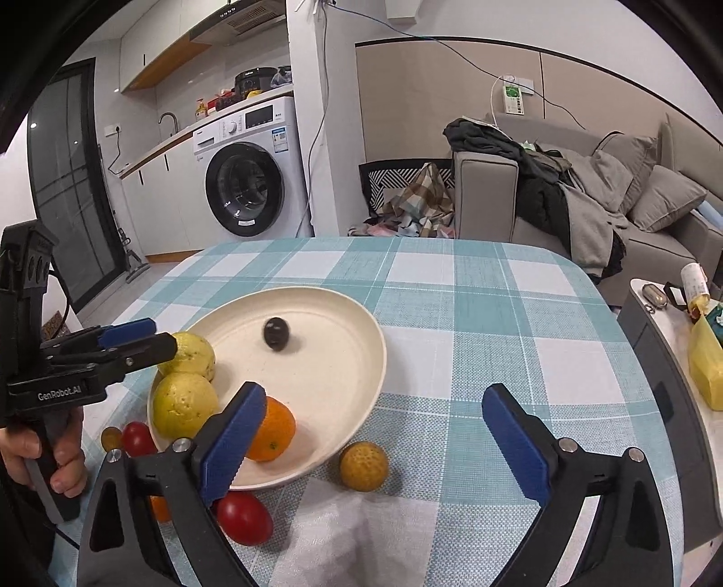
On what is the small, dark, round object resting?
On the pale plate
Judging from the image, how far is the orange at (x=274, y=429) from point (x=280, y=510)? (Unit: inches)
2.0 inches
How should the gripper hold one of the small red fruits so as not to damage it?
Gently, with light pressure
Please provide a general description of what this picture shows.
A gripper is positioned over a checkered table holding a pale plate and several round fruits, with a washing machine and a grey sofa in the background.
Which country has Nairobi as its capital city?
Nairobi is the capital city of Kenya.
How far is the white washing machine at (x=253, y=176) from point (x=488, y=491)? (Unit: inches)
64.5 inches
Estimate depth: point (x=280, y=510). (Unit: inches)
4.8 inches
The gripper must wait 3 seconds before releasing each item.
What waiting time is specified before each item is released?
3 seconds
